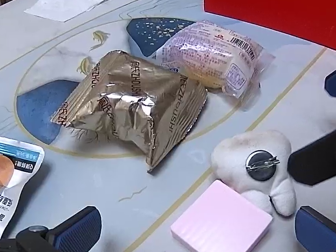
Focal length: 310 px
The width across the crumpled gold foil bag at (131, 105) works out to 91 millimetres.
